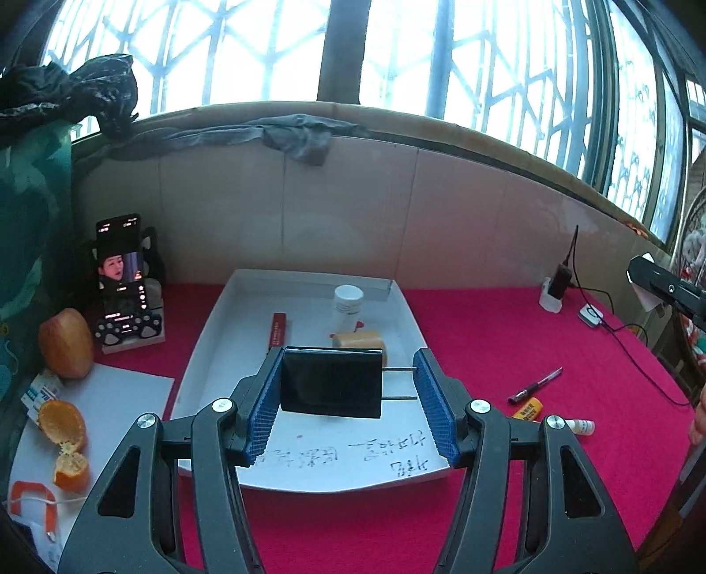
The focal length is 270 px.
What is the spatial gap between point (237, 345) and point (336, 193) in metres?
0.252

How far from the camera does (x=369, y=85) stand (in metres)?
0.475

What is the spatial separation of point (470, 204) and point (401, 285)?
196mm

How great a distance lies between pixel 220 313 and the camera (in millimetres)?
323

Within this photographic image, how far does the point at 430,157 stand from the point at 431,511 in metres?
0.454

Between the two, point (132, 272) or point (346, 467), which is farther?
point (132, 272)

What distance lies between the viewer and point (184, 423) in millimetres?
70

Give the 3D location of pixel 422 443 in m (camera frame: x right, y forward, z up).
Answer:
(0.073, 0.234, -0.153)

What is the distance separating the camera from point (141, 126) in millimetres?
266

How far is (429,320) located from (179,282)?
16.54 inches

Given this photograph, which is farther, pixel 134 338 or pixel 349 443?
pixel 134 338

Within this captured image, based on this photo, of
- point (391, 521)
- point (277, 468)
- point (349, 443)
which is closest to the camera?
point (391, 521)

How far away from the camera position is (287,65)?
0.421 m

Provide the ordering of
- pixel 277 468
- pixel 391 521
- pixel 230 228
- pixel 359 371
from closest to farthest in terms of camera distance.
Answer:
pixel 359 371
pixel 391 521
pixel 277 468
pixel 230 228

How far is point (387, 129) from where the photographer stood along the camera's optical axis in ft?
1.221

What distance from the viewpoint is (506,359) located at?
1.151 ft

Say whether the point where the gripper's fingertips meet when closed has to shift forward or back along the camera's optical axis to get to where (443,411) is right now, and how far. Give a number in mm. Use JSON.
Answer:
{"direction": "back", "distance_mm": 53}

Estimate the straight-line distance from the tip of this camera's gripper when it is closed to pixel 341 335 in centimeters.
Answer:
16.1

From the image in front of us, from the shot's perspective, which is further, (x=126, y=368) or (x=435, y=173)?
(x=435, y=173)

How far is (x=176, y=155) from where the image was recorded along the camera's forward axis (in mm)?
297

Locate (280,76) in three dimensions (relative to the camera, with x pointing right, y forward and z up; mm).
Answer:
(-144, 431, 449)

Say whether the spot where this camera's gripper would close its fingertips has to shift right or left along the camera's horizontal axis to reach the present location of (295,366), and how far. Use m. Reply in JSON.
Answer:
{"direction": "left", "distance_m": 0.023}

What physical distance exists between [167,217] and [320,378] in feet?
1.253

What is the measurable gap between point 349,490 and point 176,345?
0.875ft

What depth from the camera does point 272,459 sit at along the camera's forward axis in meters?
0.202

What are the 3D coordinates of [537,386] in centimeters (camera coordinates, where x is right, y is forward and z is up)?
(26.0, 29.4, -13.3)

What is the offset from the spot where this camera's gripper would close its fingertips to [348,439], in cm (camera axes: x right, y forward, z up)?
(0.0, 10.2, -10.8)
